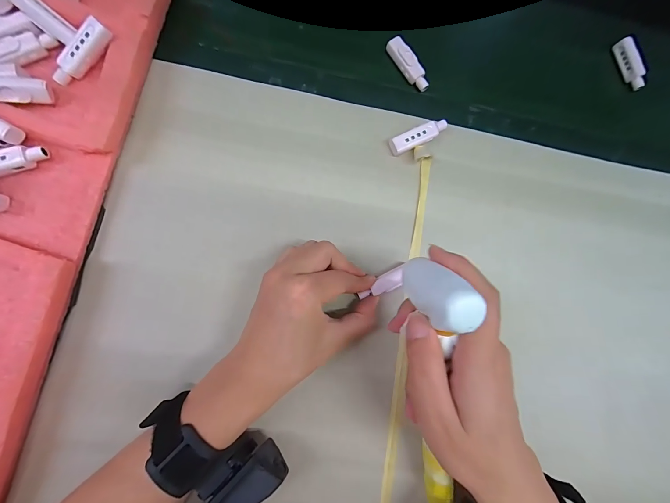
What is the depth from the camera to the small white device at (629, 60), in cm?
33.8
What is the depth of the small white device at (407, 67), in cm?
30.0
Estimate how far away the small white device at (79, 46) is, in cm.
23.5
